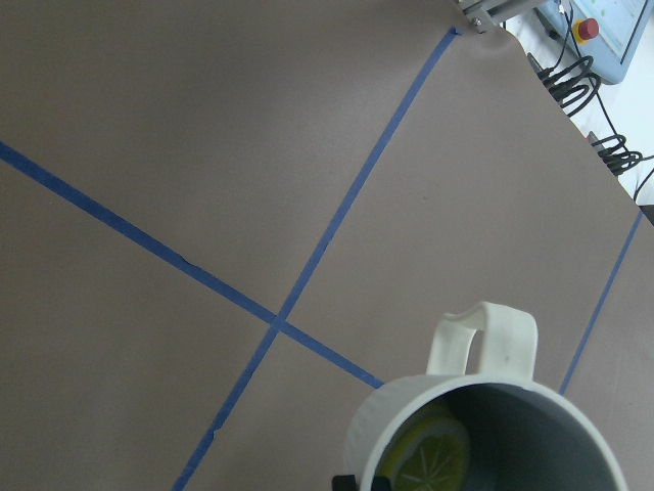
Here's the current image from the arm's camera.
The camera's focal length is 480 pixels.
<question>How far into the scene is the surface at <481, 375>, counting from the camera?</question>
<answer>184 millimetres.</answer>
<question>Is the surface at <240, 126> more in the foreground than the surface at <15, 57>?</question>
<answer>No.</answer>
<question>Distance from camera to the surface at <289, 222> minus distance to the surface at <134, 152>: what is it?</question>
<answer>62 millimetres.</answer>
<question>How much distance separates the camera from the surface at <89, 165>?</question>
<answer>344 millimetres.</answer>
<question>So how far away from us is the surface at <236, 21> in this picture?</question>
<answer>389 millimetres.</answer>
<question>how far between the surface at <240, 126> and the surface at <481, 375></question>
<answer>291 millimetres.</answer>
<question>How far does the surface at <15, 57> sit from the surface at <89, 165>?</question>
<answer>83 millimetres.</answer>
